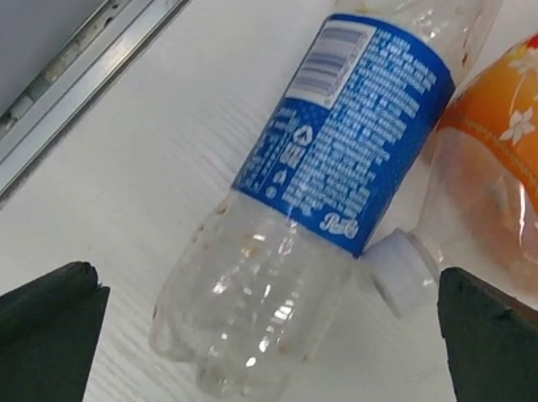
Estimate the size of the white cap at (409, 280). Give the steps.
Actual size ≈ 3.0 cm
Edges: (381, 239), (427, 307)
Size in pixels = √((427 - 381)² + (307 - 239)²) = 82 px
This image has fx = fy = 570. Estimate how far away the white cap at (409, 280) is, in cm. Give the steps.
Distance from the camera = focal length × actual size / size in pixels = 570 × 3.0 / 82 = 20.9 cm
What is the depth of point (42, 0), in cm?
23.4
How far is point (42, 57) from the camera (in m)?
0.26
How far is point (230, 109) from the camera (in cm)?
25.1
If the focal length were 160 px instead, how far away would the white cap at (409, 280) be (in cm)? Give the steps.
Distance from the camera = focal length × actual size / size in pixels = 160 × 3.0 / 82 = 5.9 cm
